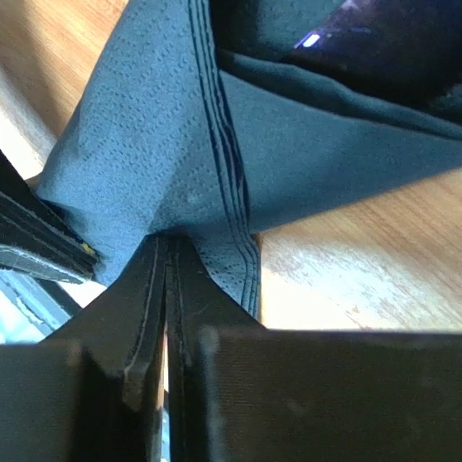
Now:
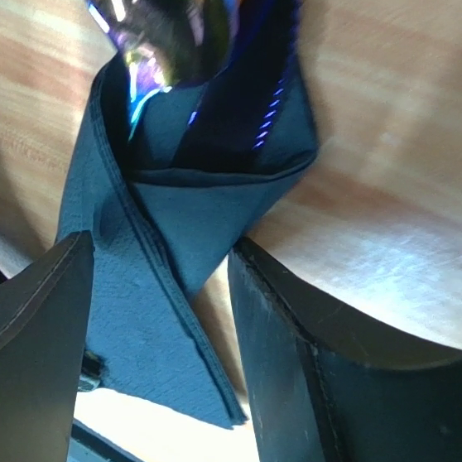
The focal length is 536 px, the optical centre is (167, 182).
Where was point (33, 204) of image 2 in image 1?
[58, 46]
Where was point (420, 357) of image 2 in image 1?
on the gripper
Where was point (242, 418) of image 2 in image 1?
hidden
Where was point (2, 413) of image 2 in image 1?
on the gripper
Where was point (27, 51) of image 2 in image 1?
out of view
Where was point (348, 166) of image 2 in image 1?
out of view
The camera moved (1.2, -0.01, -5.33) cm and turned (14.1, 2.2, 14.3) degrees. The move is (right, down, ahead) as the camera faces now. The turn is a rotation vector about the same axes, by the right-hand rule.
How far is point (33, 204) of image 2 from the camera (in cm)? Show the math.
Same point in image 1: (58, 46)
Lens distortion: small
Corrected for the turn = (58, 46) rotated by (-14.1, -2.2, -14.3) degrees = (26, 212)
Parallax in y = 212 − 204 = 8 px, too small to triangulate
Estimated depth ≈ 19.4 cm
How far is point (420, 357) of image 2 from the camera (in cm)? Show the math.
Same point in image 1: it moves with the camera, so can't triangulate
Estimated depth ≈ 6.4 cm
